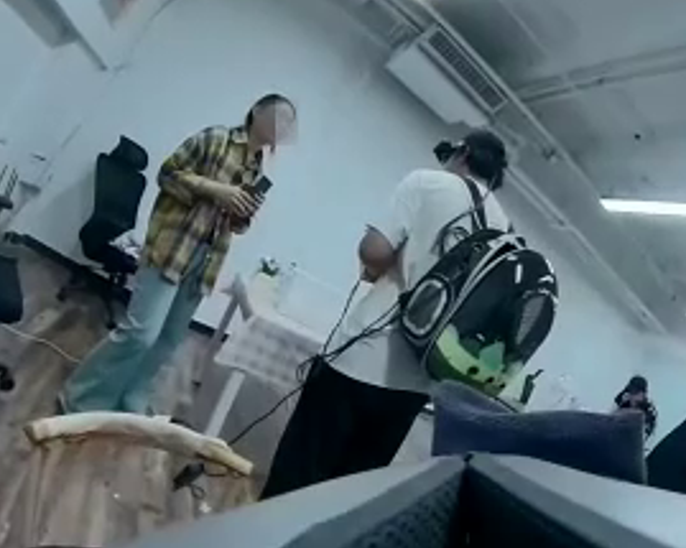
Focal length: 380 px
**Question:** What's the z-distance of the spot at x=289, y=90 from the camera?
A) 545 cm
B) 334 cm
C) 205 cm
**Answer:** B)

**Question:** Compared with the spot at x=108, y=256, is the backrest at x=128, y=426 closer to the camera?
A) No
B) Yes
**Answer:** B)

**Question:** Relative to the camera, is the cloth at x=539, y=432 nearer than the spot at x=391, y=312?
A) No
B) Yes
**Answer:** B)

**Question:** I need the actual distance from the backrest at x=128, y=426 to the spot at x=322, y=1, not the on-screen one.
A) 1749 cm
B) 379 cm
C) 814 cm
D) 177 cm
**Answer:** B)

